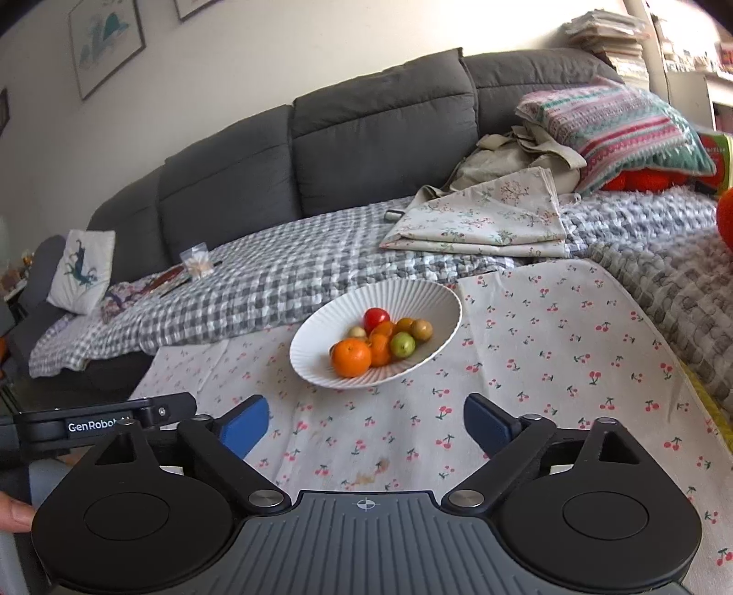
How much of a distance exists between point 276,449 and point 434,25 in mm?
1364

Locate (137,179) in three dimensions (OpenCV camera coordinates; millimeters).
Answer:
(-1104, -658, 1275)

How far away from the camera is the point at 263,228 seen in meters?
1.056

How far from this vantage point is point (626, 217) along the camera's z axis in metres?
0.451

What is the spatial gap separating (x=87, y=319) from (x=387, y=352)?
1261 millimetres

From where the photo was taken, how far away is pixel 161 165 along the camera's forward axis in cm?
120.7

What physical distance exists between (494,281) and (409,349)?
181mm

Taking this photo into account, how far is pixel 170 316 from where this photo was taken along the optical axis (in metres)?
0.640

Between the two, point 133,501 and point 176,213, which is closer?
point 133,501

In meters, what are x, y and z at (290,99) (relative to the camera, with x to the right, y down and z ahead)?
(-0.294, -0.826, 1.086)

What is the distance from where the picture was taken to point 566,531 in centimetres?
4.2

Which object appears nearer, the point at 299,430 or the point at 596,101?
the point at 299,430

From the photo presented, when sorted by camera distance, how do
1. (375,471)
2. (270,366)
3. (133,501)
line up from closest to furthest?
1. (133,501)
2. (375,471)
3. (270,366)

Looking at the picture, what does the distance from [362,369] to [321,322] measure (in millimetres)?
135

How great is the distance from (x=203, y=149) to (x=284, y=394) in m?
1.130

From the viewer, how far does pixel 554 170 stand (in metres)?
0.536

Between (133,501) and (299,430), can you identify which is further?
(299,430)

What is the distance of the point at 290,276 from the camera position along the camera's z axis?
1.969ft

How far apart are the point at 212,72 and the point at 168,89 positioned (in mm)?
252

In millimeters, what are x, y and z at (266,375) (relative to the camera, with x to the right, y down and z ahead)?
(-142, 83, 464)

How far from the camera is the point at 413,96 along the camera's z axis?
0.855m

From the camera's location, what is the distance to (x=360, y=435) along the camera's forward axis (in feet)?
1.083

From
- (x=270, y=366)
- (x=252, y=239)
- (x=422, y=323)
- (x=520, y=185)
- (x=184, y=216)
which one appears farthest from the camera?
(x=184, y=216)
